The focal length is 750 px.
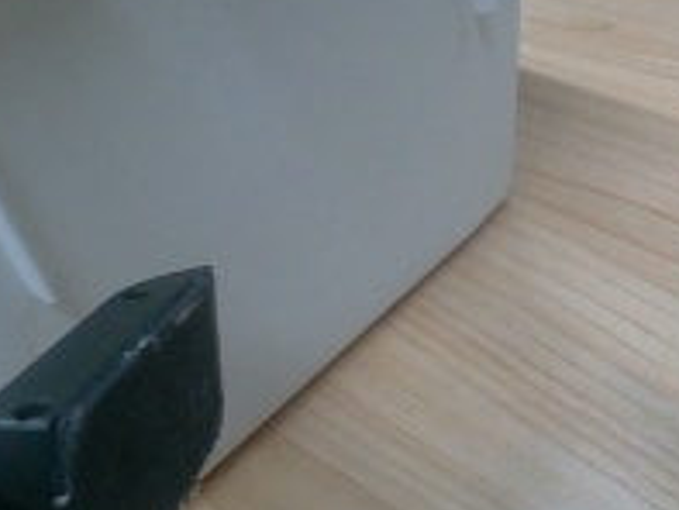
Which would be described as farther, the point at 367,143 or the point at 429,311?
the point at 429,311

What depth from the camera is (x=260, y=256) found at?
145 mm

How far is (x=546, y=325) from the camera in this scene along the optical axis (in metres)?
0.181

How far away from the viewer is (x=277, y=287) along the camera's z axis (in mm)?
153

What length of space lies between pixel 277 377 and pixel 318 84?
0.064 metres

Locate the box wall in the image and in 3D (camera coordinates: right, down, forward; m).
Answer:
(225,125), at (-0.018, -0.021, 0.126)

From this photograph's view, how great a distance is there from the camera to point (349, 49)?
14.0cm

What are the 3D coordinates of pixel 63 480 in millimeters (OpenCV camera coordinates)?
(-23, 19, 65)

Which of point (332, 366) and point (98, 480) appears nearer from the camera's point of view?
point (98, 480)

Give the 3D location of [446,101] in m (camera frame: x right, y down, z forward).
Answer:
(0.024, -0.034, 0.168)

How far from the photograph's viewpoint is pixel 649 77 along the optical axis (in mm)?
260

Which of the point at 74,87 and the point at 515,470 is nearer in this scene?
the point at 74,87

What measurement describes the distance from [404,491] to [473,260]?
0.236ft

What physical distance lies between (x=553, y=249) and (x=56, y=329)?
0.432 ft

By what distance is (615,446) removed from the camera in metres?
0.152

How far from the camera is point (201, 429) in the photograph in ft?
0.298

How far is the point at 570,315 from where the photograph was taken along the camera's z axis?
181 millimetres
